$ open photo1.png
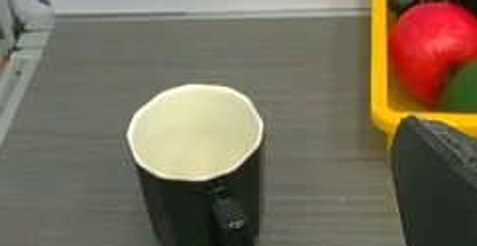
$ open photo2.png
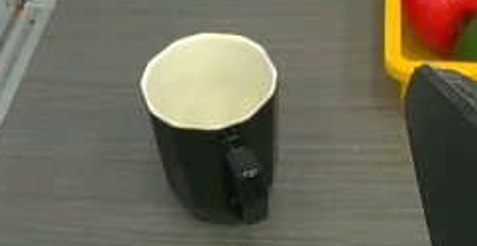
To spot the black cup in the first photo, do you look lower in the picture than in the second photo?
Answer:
yes
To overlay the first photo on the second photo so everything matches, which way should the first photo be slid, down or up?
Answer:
up
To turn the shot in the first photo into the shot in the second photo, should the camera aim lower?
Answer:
yes
